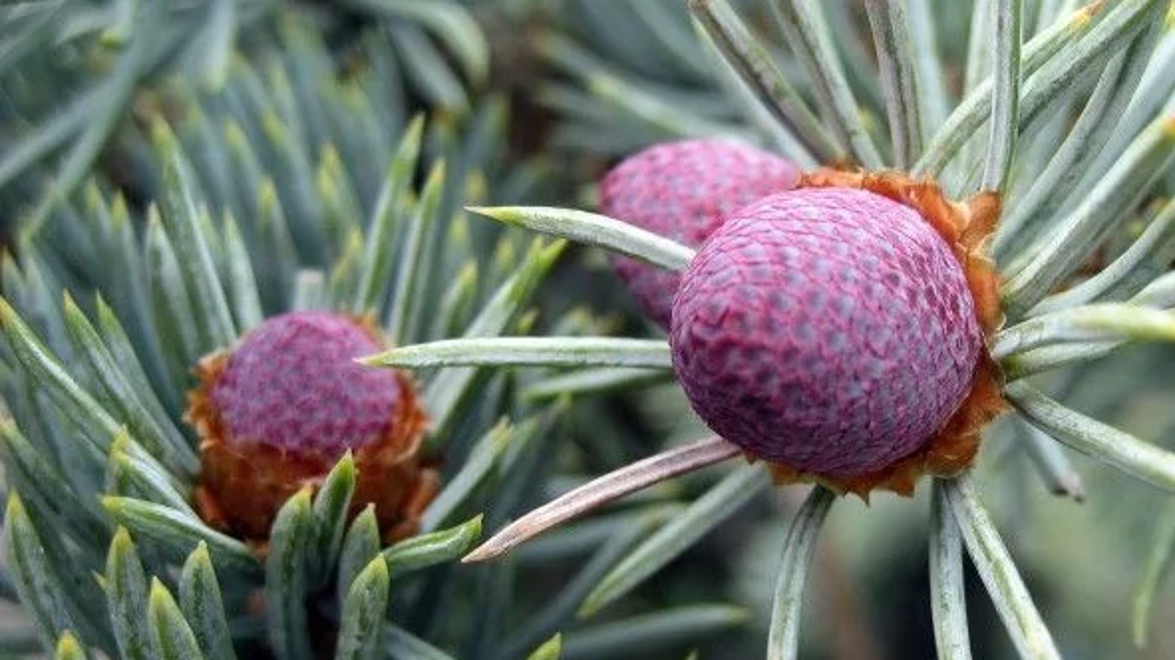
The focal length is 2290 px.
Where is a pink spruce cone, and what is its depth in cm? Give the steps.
Position in the image: (826, 330)
Edge pixels: (674, 319), (981, 346)
Size in pixels = √((981 − 674)² + (346 − 319)²) = 308 px
Physical size ≈ 1.4 cm
Distance = focal length × physical size / size in pixels = 2290 × 1.4 / 308 = 10.4 cm
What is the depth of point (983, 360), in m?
0.11
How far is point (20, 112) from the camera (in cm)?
14.2
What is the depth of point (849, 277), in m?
0.10
